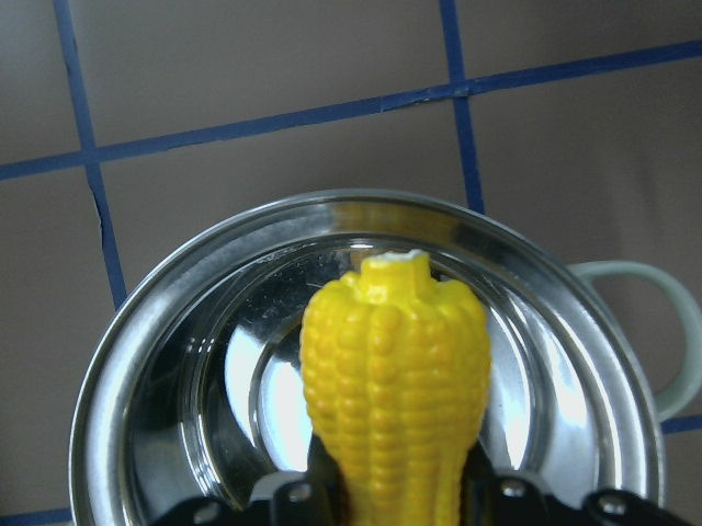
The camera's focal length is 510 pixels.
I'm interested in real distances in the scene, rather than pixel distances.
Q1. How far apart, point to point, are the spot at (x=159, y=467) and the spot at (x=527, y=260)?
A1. roughly 19.3 cm

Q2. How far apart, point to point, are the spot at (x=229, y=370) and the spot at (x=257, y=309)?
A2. roughly 3.9 cm

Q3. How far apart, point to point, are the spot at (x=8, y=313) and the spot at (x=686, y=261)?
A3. roughly 44.7 cm

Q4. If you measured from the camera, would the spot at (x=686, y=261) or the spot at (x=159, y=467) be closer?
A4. the spot at (x=159, y=467)

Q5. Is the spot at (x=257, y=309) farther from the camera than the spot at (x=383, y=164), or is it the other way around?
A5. the spot at (x=383, y=164)

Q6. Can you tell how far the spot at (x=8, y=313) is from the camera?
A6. roughly 34.2 cm

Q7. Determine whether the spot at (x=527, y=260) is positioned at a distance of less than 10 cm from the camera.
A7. no

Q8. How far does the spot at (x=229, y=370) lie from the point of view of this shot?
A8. roughly 28.5 cm

